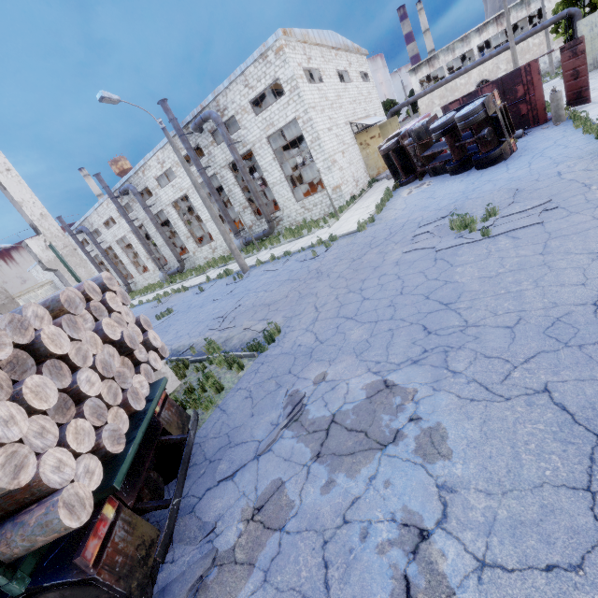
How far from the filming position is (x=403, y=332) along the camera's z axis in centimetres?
587

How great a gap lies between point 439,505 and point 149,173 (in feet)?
111

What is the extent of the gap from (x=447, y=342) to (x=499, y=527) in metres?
2.79

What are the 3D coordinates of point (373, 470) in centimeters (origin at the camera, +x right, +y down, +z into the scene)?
(92, 213, 371)

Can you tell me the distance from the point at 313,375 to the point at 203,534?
302 cm

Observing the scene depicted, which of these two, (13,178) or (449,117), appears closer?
(13,178)

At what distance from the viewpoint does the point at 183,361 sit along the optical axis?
9945 millimetres

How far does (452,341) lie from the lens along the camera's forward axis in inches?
198

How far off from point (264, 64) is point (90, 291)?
71.0ft

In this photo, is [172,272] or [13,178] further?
[172,272]

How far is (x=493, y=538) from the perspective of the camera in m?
2.65

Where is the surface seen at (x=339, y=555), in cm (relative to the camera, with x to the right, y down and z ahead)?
(42, 264, 308)

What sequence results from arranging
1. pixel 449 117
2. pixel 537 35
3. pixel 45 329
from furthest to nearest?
1. pixel 537 35
2. pixel 449 117
3. pixel 45 329

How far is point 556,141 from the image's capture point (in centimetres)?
1227

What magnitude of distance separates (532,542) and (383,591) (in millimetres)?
1347

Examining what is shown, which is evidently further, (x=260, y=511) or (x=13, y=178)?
(x=13, y=178)

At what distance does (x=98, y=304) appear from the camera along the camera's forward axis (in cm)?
417

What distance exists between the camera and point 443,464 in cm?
339

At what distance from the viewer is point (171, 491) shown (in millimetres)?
4996

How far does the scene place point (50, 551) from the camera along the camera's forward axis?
2.98 m

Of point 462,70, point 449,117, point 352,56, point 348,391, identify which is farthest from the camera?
point 462,70

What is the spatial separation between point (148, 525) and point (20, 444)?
197cm

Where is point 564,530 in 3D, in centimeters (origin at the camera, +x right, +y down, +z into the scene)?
(222, 193, 250)
